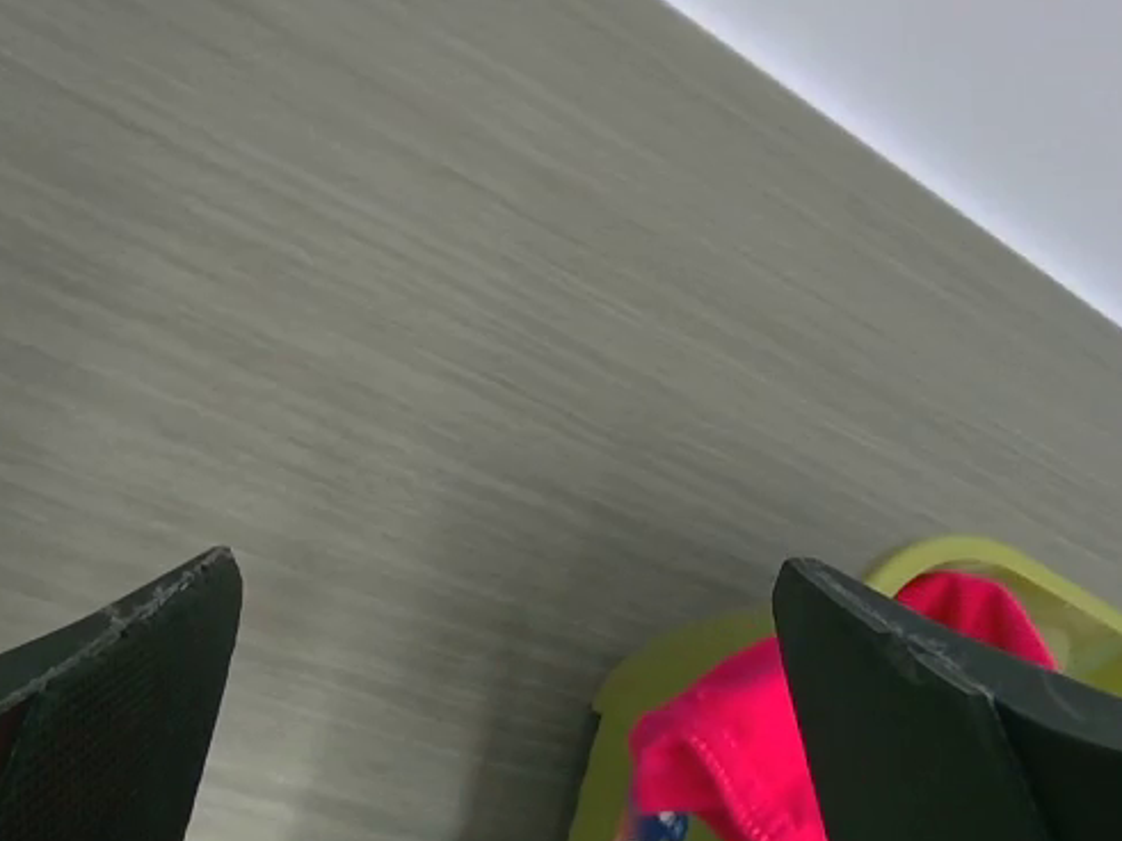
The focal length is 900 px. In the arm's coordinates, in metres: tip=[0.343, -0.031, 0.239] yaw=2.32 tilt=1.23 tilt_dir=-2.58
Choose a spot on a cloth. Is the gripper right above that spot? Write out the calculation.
Cloth: at (718, 753)
Spot straight below the gripper: (247, 668)
Offset right in the picture ≈ 0.082 m
Offset up in the picture ≈ -0.030 m
Picture right, in the arm's axes = (cos(yaw), sin(yaw)) = (cos(2.32), sin(2.32)) = (-0.681, 0.732)
Picture up, in the arm's axes = (-sin(yaw), cos(yaw)) = (-0.732, -0.681)
Move = offset right × picture right + offset up × picture up = 0.082 × (-0.681, 0.732) + (-0.030) × (-0.732, -0.681) = (-0.034, 0.080) m
New position = tip + move = (0.343, -0.031) + (-0.034, 0.080) = (0.309, 0.049) m
Length of the move = √((-0.034)² + 0.080²) = 0.087 m
Lined up (within 0.02 m)? 0.087 ≥ 0.02, so no
